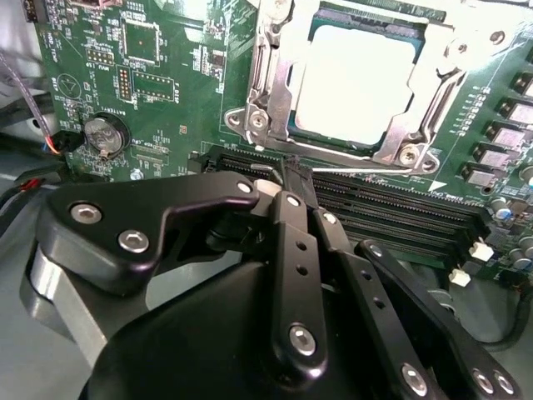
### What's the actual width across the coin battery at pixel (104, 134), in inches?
0.9 in

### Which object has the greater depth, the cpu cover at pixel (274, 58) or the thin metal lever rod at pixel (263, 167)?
the thin metal lever rod

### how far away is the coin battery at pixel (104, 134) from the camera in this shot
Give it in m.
0.168 m

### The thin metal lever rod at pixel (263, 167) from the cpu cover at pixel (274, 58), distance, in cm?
5.1 cm

